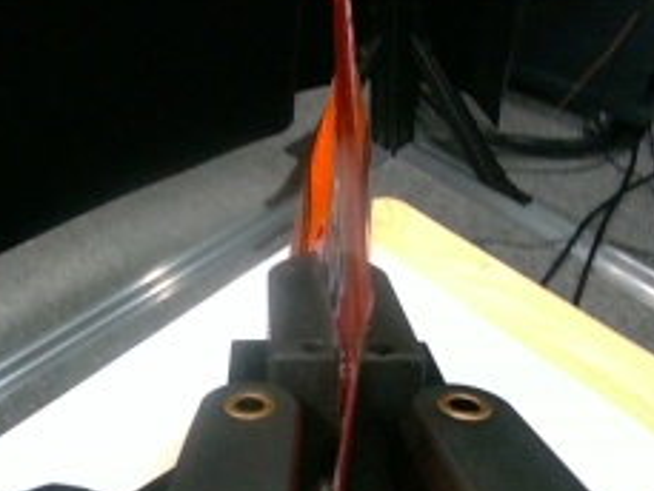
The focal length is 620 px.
For this image, determine the depth of the surface at (538, 204).
A) 2.9 ft
B) 4.7 ft
-> B
Is the surface at (475, 266) further away from the camera than the surface at (646, 87)?
A) Yes
B) No
-> B
For the surface at (109, 472) and the surface at (589, 232), which is farther from the camera?
A) the surface at (589, 232)
B) the surface at (109, 472)
-> A
What is the distance between the surface at (646, 87) and the surface at (109, 472), measured point to point?
A) 4.6 ft
B) 9.2 ft
-> A
